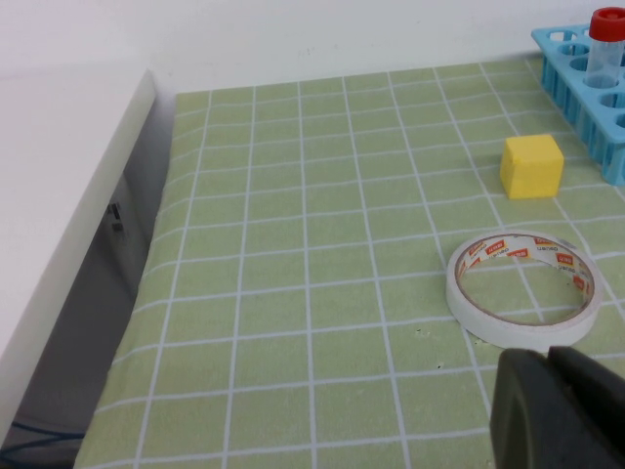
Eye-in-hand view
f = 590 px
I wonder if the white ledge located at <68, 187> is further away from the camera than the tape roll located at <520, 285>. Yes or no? yes
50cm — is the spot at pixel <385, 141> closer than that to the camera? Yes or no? no
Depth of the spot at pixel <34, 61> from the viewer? 70.3cm
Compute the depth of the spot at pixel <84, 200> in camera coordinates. 49.2cm
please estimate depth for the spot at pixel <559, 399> 9.2cm
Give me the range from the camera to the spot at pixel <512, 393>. 10.2cm
